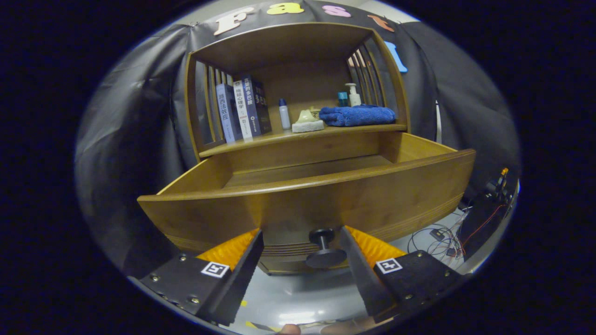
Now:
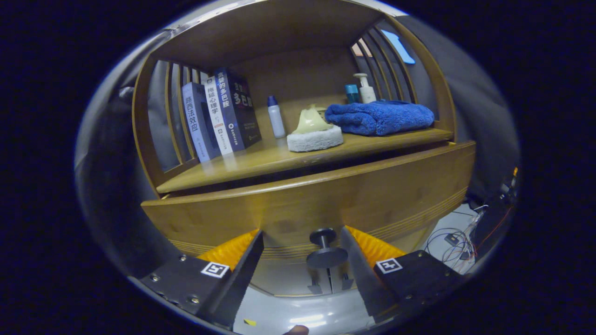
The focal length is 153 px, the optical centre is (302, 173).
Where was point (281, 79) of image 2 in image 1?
[290, 85]
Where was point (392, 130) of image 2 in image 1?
[355, 123]
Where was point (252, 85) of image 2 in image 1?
[267, 88]
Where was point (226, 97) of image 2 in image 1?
[250, 97]
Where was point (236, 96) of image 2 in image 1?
[257, 96]
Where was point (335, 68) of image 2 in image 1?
[332, 78]
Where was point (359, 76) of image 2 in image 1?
[349, 85]
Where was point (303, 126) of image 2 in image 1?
[301, 119]
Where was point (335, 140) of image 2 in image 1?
[319, 127]
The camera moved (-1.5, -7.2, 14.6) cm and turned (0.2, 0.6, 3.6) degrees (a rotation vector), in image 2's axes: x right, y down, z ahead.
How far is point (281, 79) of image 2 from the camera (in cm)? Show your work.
In image 1: (290, 85)
Lens distortion: too large to triangulate
Depth by eye ≈ 41.6 cm
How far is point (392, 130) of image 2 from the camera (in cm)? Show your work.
In image 1: (355, 123)
Lens distortion: too large to triangulate
Depth by eye ≈ 18.1 cm
